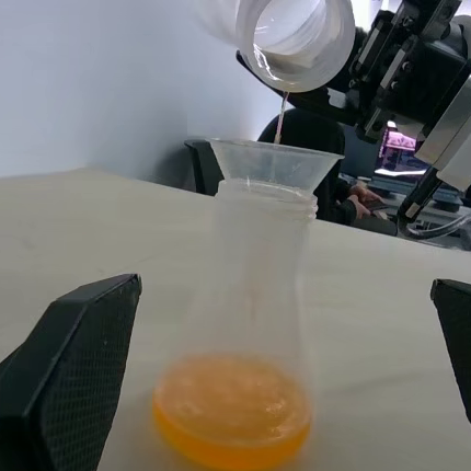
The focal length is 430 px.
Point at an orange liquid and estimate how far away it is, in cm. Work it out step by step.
Pixel: (229, 411)
Opposite edges: (153, 413), (310, 413)
Span in the image = 310 - 153 = 157 px
Physical span ≈ 8.3 cm
Distance = focal length · physical span / span in the image = 430 · 8.3 / 157 = 22.7 cm
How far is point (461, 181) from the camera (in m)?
0.204
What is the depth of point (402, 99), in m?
0.193
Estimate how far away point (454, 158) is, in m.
0.198
